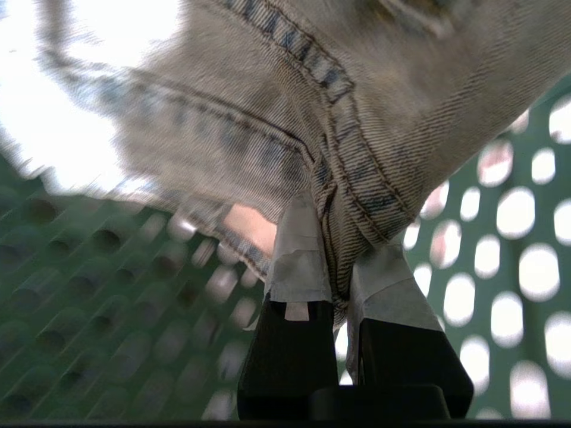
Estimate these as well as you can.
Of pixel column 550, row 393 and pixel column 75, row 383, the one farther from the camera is pixel column 75, row 383.
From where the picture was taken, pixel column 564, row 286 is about 5.6 inches away.
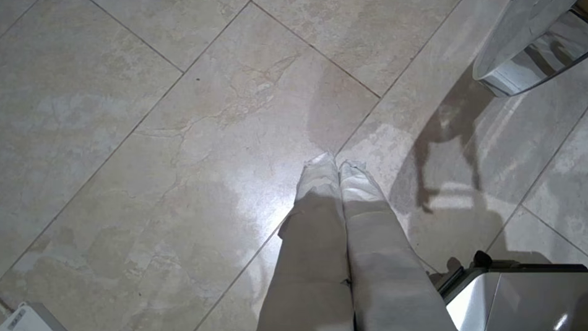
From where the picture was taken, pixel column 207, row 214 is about 30.7 inches away.
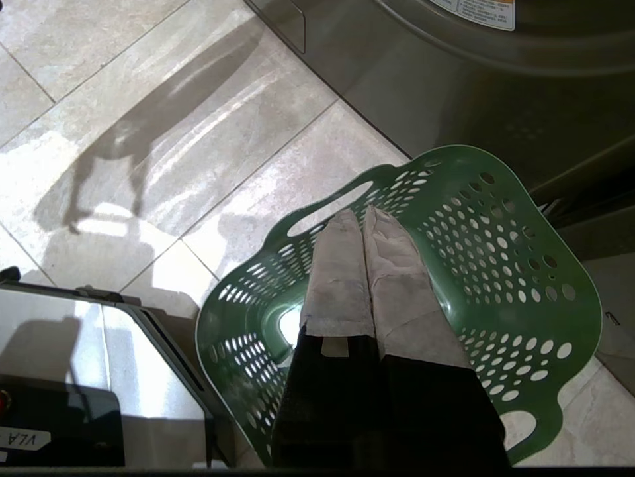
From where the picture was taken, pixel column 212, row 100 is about 30.9 inches away.
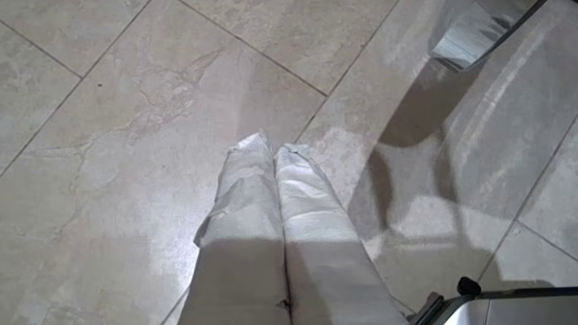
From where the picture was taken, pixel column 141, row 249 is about 30.8 inches away.
